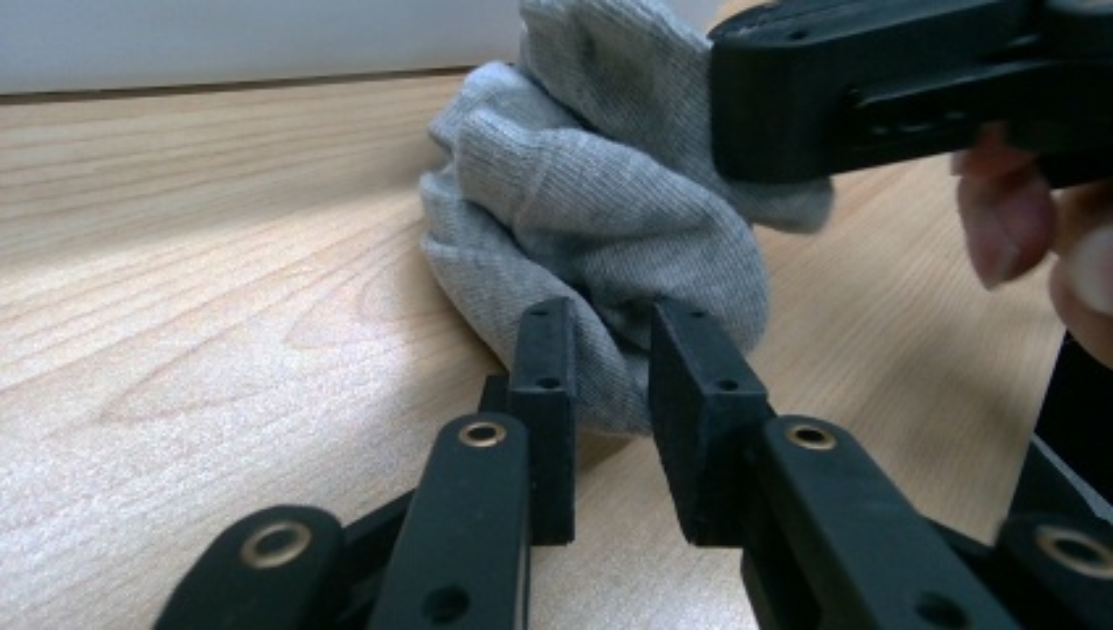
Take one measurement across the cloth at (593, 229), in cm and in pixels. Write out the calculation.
Physical size ~ 5.8 cm
Opposite edges: (498, 352), (705, 88)
Size in the image = sqrt((705 - 498)**2 + (352 - 88)**2) = 335 px
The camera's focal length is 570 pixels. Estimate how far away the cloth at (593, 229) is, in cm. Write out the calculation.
Distance from the camera = focal length * physical size / size in the image = 570 * 5.8 / 335 = 9.9 cm
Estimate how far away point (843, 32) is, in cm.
7.8
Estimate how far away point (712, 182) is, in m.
0.103
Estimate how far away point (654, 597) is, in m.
0.108
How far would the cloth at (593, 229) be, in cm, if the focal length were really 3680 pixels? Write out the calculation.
Distance from the camera = focal length * physical size / size in the image = 3680 * 5.8 / 335 = 63.7 cm
